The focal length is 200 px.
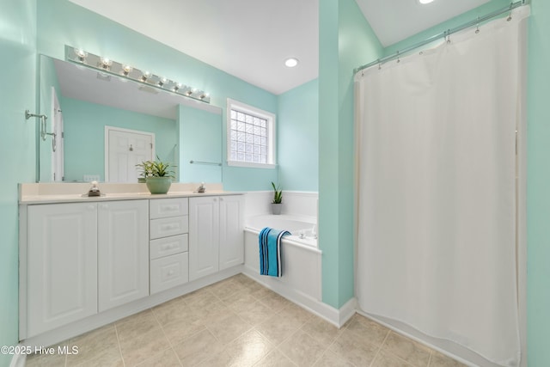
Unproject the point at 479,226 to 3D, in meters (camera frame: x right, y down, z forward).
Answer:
(1.14, 0.24, 1.09)

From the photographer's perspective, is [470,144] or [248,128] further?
[248,128]

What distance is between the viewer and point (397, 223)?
140 cm

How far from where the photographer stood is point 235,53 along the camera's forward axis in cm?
231

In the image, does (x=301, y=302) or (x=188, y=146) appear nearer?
(x=301, y=302)

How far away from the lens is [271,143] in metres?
3.35

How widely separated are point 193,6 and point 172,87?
2.66 ft

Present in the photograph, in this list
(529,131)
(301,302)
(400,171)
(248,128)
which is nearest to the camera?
(529,131)

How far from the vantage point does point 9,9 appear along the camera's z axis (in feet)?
3.38

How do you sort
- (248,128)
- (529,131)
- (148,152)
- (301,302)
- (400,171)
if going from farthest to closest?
(248,128), (148,152), (301,302), (400,171), (529,131)

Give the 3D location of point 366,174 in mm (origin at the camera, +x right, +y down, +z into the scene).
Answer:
(721, -74, 1544)

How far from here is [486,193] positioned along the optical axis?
3.51 ft

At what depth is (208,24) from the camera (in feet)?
6.25

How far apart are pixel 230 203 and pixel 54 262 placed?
53.0 inches

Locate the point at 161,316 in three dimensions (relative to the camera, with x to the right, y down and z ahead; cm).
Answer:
(-90, 106, 157)

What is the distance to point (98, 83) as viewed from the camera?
179 centimetres

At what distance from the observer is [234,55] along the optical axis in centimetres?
234

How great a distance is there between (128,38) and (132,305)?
2.49 meters

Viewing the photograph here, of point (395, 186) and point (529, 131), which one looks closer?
point (529, 131)

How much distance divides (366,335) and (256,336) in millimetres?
768

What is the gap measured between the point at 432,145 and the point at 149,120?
2493 mm

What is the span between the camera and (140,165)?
196cm

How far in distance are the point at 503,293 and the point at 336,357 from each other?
961mm
